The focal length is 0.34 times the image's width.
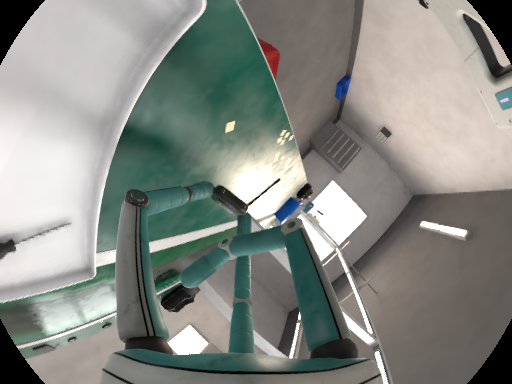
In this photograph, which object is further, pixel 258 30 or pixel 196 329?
pixel 196 329

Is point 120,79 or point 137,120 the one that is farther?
point 137,120

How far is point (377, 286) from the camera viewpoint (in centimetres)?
204.3

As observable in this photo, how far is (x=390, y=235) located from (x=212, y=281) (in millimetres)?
3954

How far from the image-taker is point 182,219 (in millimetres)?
276

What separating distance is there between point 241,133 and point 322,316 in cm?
21.6

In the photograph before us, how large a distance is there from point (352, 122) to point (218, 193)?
4.168 metres

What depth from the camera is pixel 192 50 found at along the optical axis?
0.087 meters

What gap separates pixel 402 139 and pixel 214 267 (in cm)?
347.0

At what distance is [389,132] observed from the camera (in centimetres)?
235.0

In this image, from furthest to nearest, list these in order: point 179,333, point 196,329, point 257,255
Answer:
1. point 257,255
2. point 196,329
3. point 179,333

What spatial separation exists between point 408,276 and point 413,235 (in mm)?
950

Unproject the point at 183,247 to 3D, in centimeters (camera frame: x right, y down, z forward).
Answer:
(-18.4, 14.1, 39.6)

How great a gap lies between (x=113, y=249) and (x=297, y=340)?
153.7cm

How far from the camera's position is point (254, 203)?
0.530m

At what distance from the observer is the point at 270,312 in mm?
3437

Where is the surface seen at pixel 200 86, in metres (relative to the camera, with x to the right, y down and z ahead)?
(-0.046, -0.088, 0.119)

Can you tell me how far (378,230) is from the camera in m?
3.292

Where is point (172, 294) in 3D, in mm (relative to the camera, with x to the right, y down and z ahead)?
(-413, 507, 676)

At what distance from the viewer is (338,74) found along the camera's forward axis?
1.929 metres

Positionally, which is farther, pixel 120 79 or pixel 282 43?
pixel 282 43

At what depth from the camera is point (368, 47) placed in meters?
1.260

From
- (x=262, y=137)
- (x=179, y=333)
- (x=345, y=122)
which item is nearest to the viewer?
(x=262, y=137)
